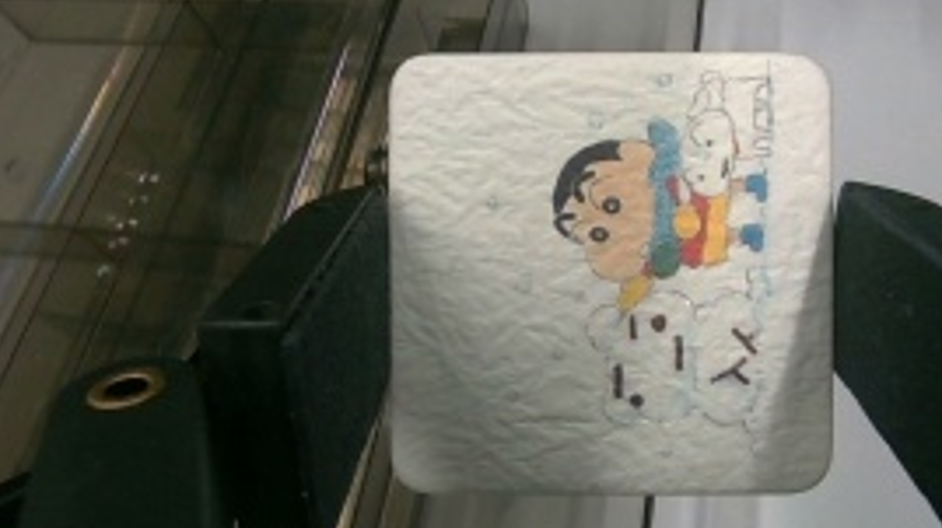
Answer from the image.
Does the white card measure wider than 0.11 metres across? No
